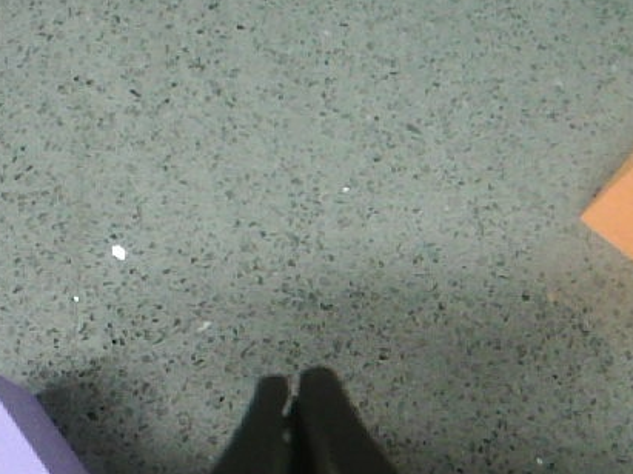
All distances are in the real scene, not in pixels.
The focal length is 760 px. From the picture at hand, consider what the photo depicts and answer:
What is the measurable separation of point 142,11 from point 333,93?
82mm

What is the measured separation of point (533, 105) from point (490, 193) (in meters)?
0.043

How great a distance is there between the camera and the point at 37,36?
0.942 feet

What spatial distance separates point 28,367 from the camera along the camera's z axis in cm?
24.5

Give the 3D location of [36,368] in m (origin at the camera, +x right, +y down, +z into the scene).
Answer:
(-0.091, 0.043, 0.245)

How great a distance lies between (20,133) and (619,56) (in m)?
0.234

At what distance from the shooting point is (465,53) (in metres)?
0.302

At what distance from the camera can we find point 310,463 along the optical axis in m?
0.093

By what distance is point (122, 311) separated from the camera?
0.254 m

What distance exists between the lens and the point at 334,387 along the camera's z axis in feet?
0.359

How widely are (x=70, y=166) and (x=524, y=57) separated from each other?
0.180 m

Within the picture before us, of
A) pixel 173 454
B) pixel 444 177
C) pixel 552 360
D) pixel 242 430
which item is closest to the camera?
pixel 242 430

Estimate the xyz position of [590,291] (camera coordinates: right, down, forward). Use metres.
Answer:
(0.096, 0.019, 0.271)

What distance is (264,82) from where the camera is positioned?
289mm

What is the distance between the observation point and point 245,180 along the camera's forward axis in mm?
274

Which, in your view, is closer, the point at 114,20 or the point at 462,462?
the point at 462,462

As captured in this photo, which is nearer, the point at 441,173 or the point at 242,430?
the point at 242,430

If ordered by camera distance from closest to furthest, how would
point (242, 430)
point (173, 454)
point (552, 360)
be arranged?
1. point (242, 430)
2. point (173, 454)
3. point (552, 360)

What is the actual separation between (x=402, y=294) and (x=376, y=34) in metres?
0.107

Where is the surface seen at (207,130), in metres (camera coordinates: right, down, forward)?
(-0.041, -0.040, 0.280)

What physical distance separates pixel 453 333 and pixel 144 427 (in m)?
0.107

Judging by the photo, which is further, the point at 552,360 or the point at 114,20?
the point at 114,20

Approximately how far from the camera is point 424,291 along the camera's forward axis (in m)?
0.266
